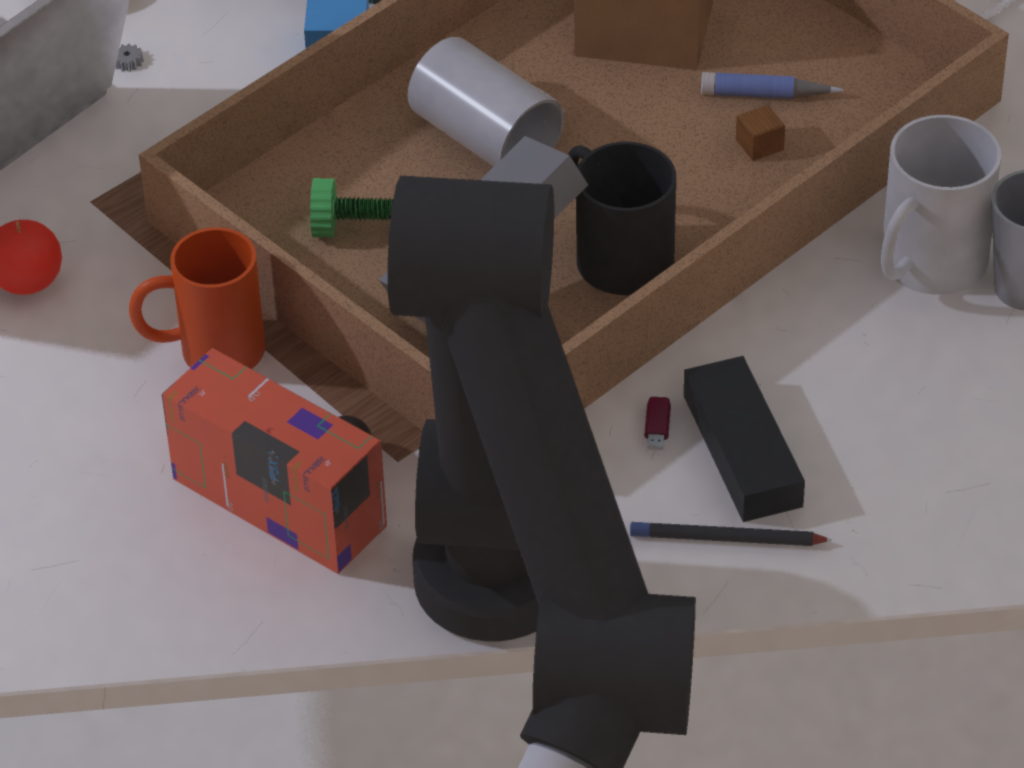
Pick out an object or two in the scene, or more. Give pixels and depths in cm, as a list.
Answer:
- mug (624,215): 261.8 cm

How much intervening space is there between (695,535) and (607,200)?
0.34 m

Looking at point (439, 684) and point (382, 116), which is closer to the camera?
point (382, 116)

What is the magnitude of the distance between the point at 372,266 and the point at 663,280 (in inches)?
10.15

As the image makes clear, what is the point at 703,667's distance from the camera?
3.53 m

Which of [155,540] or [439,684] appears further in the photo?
[439,684]

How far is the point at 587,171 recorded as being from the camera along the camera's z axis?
8.746 ft

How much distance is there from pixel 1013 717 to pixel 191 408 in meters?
1.29

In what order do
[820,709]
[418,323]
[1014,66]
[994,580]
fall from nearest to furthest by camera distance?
[994,580]
[418,323]
[1014,66]
[820,709]

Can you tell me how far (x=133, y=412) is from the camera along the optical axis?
2610mm

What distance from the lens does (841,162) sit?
105.93 inches

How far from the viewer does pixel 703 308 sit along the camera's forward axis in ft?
8.71

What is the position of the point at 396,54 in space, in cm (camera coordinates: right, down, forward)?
(-9.8, -28.0, 286.3)

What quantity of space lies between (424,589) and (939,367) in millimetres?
466

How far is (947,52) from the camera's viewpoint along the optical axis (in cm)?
283.8

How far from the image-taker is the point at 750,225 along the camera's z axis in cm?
263.8

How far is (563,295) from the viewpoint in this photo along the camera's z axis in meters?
2.68

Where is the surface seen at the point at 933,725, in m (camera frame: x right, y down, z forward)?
(0.434, 0.351, 3.470)
